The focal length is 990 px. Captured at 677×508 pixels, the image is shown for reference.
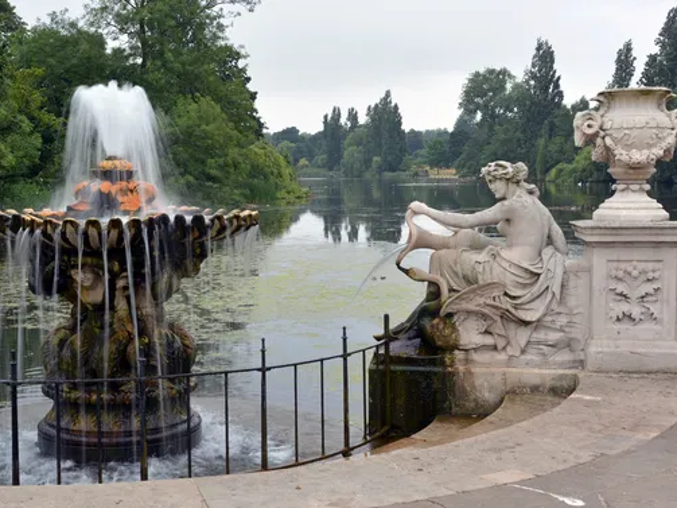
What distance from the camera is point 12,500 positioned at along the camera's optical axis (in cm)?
489

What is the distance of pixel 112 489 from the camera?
5.07m

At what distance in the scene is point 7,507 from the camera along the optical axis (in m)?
4.80

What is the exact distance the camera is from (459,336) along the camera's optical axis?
8027 mm

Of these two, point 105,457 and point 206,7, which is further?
point 206,7

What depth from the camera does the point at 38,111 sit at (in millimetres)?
36980

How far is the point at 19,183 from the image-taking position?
33427mm

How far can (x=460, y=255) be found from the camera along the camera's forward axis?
8113 mm

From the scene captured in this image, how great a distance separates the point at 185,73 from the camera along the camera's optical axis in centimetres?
4359

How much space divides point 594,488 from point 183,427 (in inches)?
175

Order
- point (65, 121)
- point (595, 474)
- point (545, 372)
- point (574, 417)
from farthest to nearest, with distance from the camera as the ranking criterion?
1. point (65, 121)
2. point (545, 372)
3. point (574, 417)
4. point (595, 474)

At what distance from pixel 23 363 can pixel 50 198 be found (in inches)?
891

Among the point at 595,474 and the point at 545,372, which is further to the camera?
the point at 545,372

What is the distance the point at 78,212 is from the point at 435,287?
3.65 m

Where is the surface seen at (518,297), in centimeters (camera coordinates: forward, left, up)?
(794, -143, -34)

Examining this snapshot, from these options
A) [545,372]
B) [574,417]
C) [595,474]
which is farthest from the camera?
[545,372]

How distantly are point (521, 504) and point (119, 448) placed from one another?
445cm

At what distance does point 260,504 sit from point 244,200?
41.9 metres

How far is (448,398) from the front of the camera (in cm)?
802

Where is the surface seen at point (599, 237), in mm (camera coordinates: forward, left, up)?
(7823, -2038, 126)

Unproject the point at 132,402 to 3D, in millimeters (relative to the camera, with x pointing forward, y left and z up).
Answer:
(8427, 1753, -1260)

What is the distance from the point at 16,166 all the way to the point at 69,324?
965 inches
